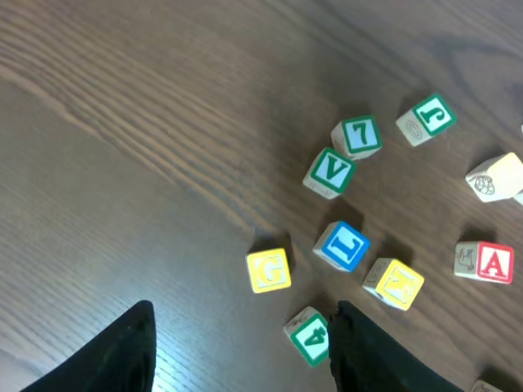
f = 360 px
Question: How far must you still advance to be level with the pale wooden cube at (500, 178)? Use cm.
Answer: 20.1 centimeters

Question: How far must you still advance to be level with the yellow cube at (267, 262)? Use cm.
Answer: 15.5 centimeters

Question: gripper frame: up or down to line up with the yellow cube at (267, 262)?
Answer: Down

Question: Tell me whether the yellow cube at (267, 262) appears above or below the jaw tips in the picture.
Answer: Above

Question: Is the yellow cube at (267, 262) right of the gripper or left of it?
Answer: Right

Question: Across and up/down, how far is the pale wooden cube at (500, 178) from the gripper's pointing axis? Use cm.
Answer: 21.8 centimeters right, 4.3 centimeters down

